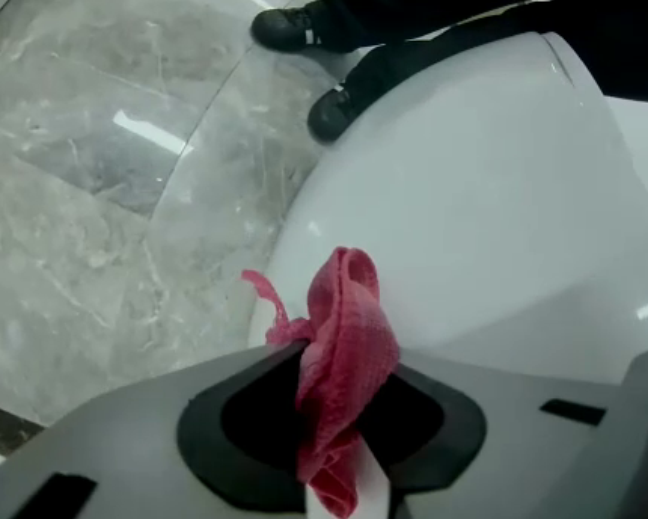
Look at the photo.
From the lens, the spot at pixel (225, 305) is about 366 mm away.
The estimated depth of the spot at pixel (259, 47) from the camera is 332 mm.
Between the spot at pixel (193, 252) and the spot at pixel (259, 47), the distance is 418 mm.
